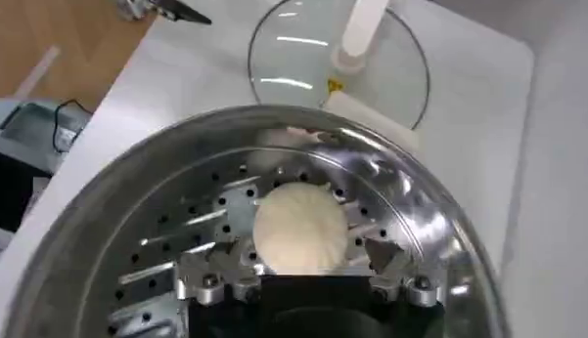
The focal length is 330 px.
(1) need distance the steamer at x=101, y=237 to the baozi at x=299, y=230
Tell me briefly.
Solution: ~14.2 cm
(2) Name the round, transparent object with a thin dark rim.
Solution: A glass lid
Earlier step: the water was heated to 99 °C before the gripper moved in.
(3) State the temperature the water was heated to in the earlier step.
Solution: 99 °C
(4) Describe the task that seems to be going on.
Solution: The gripper seems to be placing a bun in a metal steamer or picking it up from there.
(5) Depth to the steamer at x=101, y=237, please. Tell me briefly.
Solution: The depth is 22.7 cm.
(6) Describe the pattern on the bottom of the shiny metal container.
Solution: It has many small round holes along with elongated raised slots.
